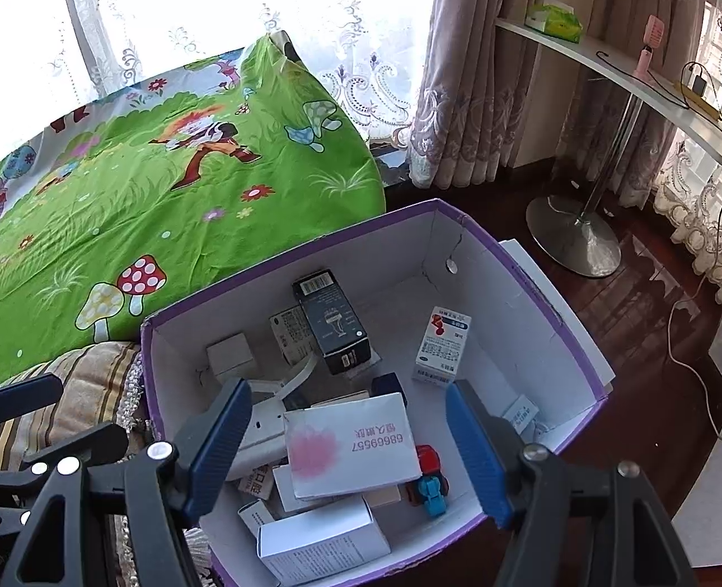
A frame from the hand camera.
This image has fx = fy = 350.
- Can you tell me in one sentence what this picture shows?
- A robot gripper hovers over a white bin with purple edges that holds various small boxes and a toy, next to a green cartoon-print cloth and a window with curtains.
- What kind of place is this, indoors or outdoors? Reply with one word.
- Indoors
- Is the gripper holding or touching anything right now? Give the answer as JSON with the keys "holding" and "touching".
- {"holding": null, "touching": null}
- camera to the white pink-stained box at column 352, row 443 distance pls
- About 22.6 cm
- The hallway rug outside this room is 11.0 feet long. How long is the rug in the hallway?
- 11.0 feet
